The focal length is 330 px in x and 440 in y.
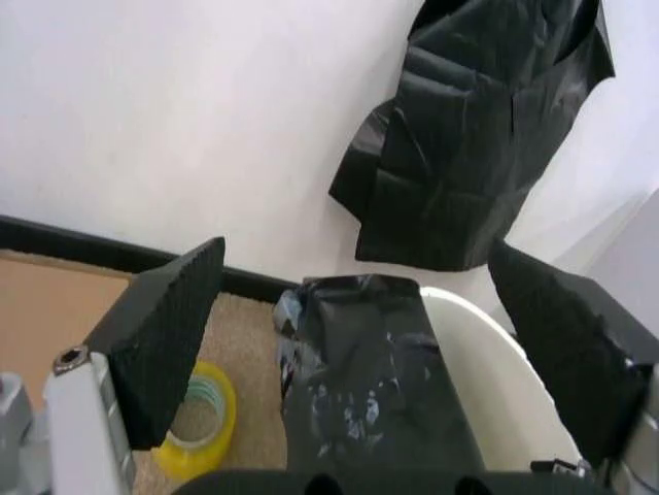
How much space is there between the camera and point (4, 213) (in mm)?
562

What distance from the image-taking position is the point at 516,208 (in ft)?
1.887

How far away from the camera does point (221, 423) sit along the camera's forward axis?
508 mm

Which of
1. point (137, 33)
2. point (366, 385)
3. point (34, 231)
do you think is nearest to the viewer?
point (366, 385)

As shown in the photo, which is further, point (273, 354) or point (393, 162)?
point (273, 354)

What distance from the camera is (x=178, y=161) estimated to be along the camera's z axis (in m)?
0.542

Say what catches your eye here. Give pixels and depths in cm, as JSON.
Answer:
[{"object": "garbage bag", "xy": [371, 392], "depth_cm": 35.1}]

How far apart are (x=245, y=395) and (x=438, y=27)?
519mm

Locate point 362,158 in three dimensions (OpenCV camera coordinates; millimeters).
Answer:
(54, -106, 517)

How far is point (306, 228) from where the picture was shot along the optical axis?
62.4 cm

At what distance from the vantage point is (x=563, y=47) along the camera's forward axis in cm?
45.3

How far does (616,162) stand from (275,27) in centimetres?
61.5

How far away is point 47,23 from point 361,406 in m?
0.546

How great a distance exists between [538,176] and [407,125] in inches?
10.50

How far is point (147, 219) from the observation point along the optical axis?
589 millimetres

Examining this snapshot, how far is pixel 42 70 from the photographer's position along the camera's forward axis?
18.25 inches

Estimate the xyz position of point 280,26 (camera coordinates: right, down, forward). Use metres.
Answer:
(-0.067, -0.233, 0.461)
